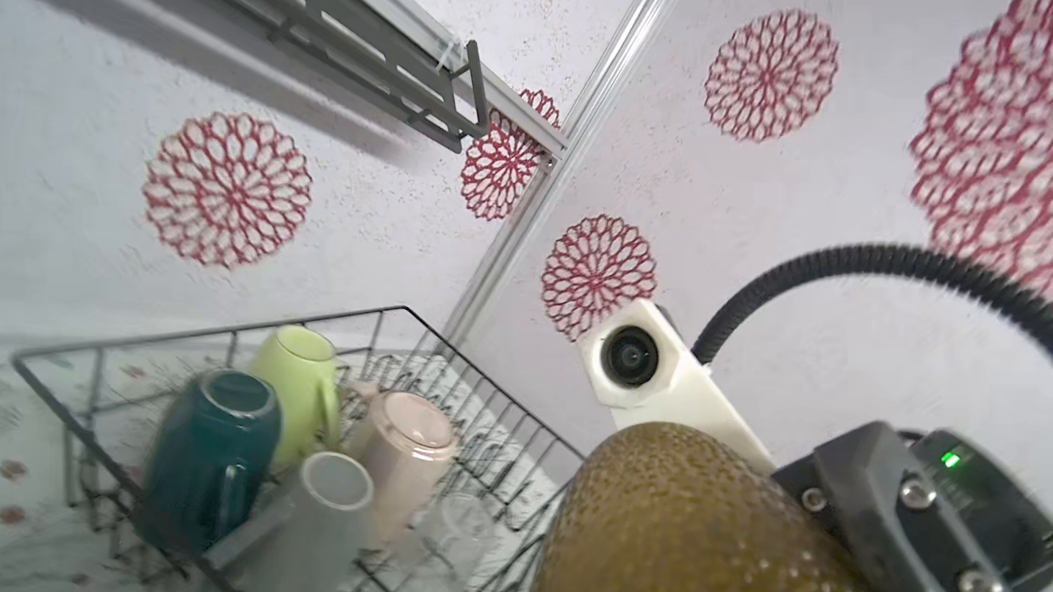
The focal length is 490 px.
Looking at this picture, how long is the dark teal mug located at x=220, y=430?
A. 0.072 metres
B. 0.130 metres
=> B. 0.130 metres
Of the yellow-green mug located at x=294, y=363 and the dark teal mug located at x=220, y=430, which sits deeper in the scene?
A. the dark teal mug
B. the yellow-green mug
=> B. the yellow-green mug
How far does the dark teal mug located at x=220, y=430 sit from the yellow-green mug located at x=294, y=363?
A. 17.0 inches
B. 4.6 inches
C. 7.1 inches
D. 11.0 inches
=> B. 4.6 inches
